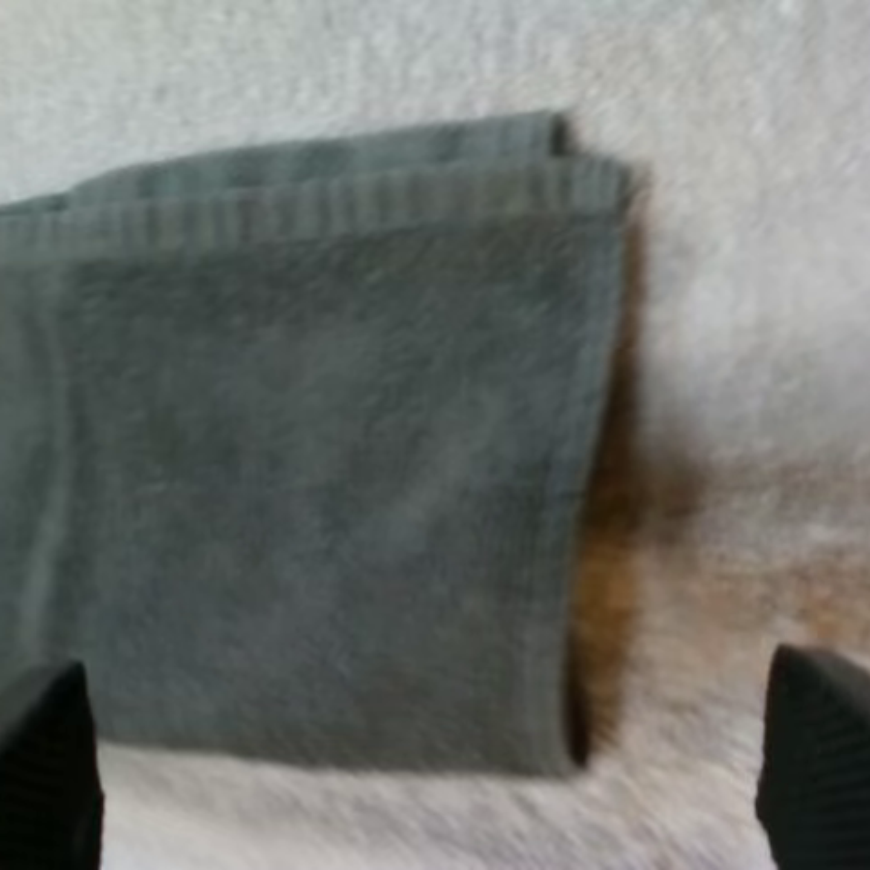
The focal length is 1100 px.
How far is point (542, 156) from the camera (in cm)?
23.8
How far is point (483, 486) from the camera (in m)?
0.243
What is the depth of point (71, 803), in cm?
9.9
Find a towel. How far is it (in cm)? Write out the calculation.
Location: (231, 426)
Edge pixels: (183, 748), (201, 157)
Size in the image = sqrt((201 - 183)^2 + (748 - 157)^2) = 591 px
Real size: about 15.5 cm
Distance from the camera = focal length * real size / size in the image = 1100 * 15.5 / 591 = 28.8 cm
